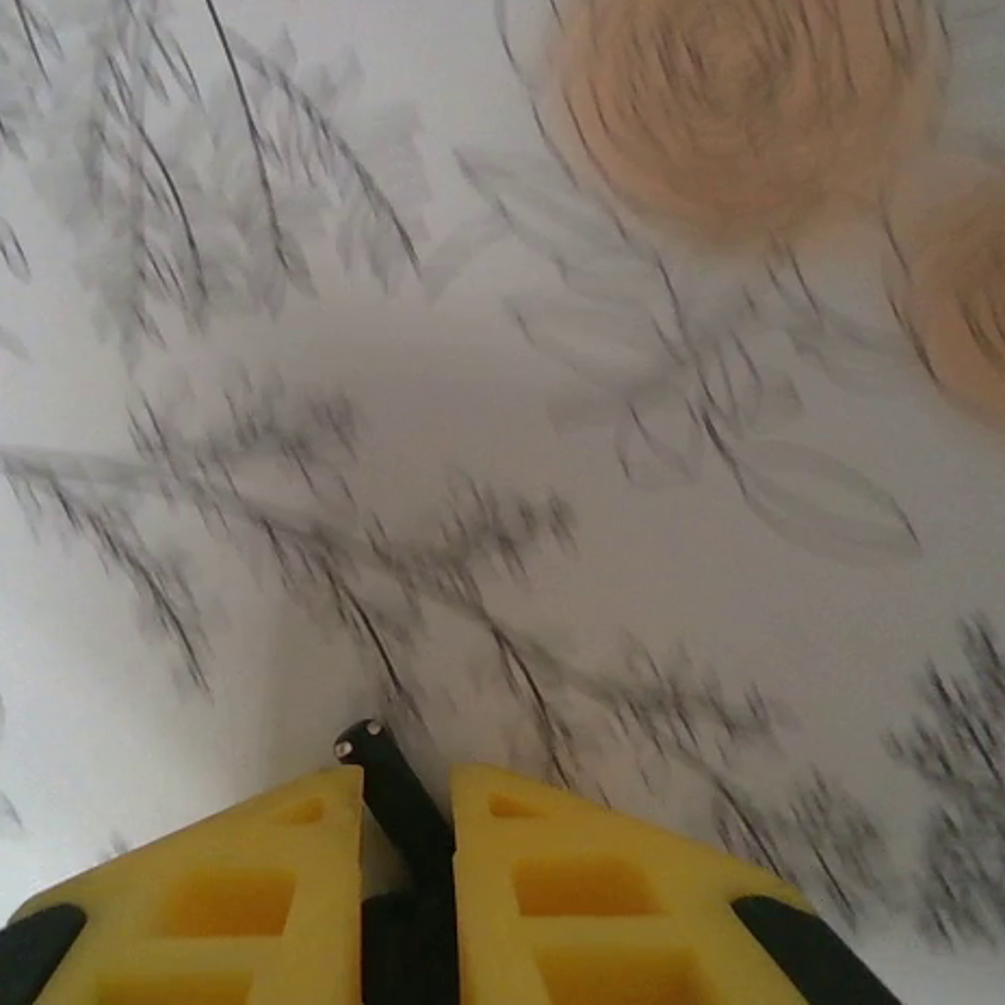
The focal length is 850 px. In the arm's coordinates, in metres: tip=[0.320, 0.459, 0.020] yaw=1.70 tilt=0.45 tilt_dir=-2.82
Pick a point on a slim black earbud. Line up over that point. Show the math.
Slim black earbud: at (384, 778)
Spot straight below the gripper: (405, 802)
Gap right in the picture ≈ -0.003 m
Gap up in the picture ≈ 0.002 m
Picture right, in the arm's axes = (cos(yaw), sin(yaw)) = (cos(1.70), sin(1.70)) = (-0.129, 0.992)
Picture up, in the arm's axes = (-sin(yaw), cos(yaw)) = (-0.992, -0.129)
Move = gap right × picture right + gap up × picture up = -0.003 × (-0.129, 0.992) + 0.002 × (-0.992, -0.129) = (-0.002, -0.003) m
Goal = tip + move = (0.320, 0.459) + (-0.002, -0.003) = (0.318, 0.456) m
Distance to move = √((-0.002)² + (-0.003)²) = 0.004 m
Lined up to begin with (within 0.02 m)? 0.004 < 0.02, so yes
